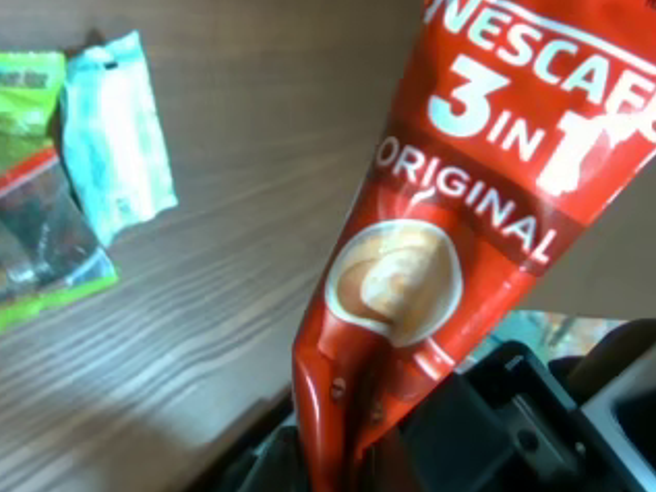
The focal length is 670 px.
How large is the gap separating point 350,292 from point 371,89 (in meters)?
0.727

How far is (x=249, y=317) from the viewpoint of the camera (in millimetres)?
619

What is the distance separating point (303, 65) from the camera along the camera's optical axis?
2.146 feet

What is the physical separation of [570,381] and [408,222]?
0.144 meters

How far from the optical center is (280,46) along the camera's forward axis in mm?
615

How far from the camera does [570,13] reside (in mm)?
76

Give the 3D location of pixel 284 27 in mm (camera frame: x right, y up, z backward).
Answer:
(-40, 203, -619)

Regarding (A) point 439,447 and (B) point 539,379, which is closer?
(A) point 439,447

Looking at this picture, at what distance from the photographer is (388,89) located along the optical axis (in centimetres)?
82.8

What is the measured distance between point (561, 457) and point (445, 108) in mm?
101

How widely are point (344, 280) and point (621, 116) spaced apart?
0.127 feet

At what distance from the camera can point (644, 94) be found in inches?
2.93

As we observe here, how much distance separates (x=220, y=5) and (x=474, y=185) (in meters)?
0.503

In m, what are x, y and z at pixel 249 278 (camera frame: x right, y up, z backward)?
(-0.071, -0.028, -0.612)

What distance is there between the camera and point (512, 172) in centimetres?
8.0

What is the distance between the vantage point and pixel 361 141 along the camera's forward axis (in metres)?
0.779

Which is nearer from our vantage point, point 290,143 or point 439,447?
point 439,447

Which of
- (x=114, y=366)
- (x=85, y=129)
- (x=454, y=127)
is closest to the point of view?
(x=454, y=127)

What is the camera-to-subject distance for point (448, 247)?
0.273ft

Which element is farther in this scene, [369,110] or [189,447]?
[369,110]

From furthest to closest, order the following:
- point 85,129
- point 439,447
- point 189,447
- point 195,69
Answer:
point 189,447 > point 195,69 > point 85,129 > point 439,447

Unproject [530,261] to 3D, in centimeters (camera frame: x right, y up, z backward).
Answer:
(2.4, -0.2, -8.0)
